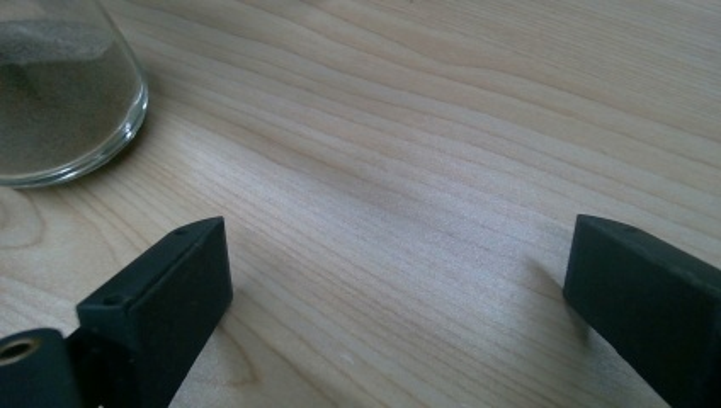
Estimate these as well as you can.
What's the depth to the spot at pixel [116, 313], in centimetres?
5.2 cm
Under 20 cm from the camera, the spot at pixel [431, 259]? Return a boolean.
true
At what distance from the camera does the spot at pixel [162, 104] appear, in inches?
5.1 in
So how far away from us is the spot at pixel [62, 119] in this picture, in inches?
3.7 in
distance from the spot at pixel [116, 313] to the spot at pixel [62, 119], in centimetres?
7.0 cm
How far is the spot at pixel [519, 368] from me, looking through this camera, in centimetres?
8.8 cm
